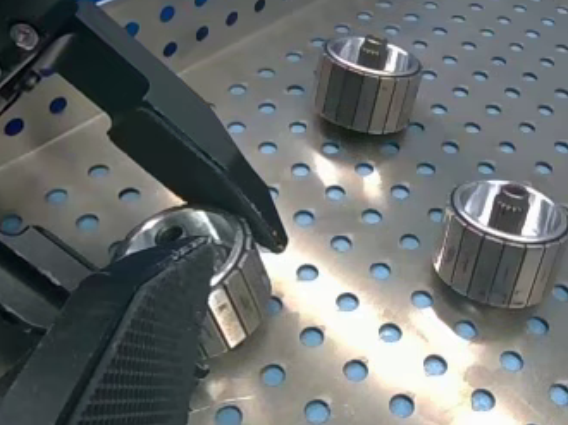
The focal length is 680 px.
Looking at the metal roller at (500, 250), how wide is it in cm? 3.4
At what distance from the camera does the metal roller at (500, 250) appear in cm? 18.8
